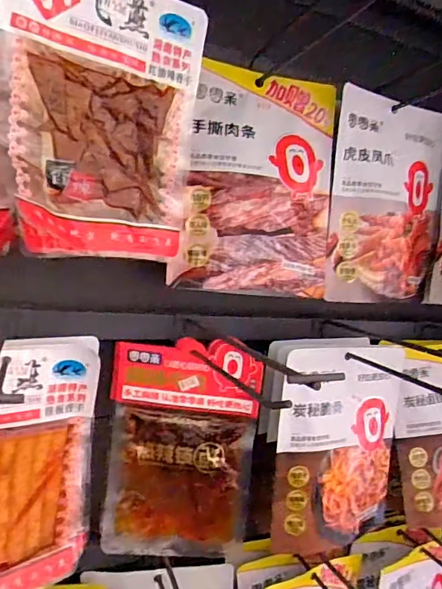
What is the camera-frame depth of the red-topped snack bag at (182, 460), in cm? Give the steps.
Edge pixels: (182, 338), (182, 556)
True size across the line of sight: about 24.5 cm
Apparent size = 556 - 338 = 218 px
Focal length: about 460 px
Depth = focal length * true size / apparent size = 460 * 24.5 / 218 = 51.7 cm
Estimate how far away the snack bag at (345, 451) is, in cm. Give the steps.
Edge pixels: (343, 347), (317, 555)
True size across the line of sight: about 26.0 cm
Apparent size = sqrt((343 - 317)^2 + (555 - 347)^2) = 210 px
Depth = focal length * true size / apparent size = 460 * 26.0 / 210 = 57.0 cm
